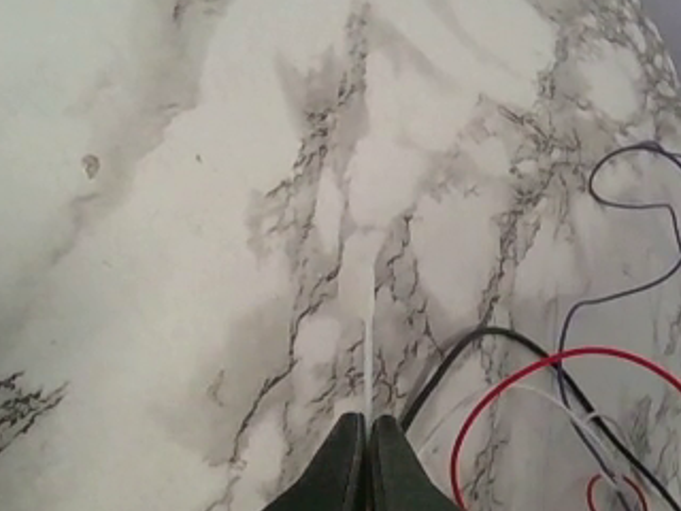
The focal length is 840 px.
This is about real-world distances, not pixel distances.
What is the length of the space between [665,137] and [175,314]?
437 mm

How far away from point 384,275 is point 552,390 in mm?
102

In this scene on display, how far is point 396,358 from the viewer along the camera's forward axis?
0.259 meters

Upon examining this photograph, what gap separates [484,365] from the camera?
11.58 inches

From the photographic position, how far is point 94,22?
0.215 metres

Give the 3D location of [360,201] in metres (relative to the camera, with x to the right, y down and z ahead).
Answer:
(0.007, -0.017, 0.272)

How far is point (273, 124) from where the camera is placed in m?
0.253

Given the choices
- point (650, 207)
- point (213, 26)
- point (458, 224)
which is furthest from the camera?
point (650, 207)

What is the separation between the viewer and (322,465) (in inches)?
4.53

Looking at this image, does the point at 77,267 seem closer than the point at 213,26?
Yes

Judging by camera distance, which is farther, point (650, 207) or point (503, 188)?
point (650, 207)

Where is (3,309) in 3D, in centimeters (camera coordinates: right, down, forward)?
(-6.8, 1.1, 17.0)

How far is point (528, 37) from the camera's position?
1.388 feet

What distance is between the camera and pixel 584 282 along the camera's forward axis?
1.245ft

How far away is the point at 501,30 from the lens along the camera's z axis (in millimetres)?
401

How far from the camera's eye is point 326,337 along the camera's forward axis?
9.40 inches

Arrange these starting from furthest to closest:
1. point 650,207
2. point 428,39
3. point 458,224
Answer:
point 650,207 > point 428,39 > point 458,224

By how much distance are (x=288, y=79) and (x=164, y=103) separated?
0.176 feet

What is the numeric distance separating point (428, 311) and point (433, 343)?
0.011m

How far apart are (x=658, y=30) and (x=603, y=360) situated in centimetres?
34.5

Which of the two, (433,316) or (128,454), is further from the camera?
(433,316)

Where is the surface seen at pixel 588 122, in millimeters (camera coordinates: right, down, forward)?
(133, -71, 448)

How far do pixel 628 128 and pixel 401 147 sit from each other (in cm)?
24.8
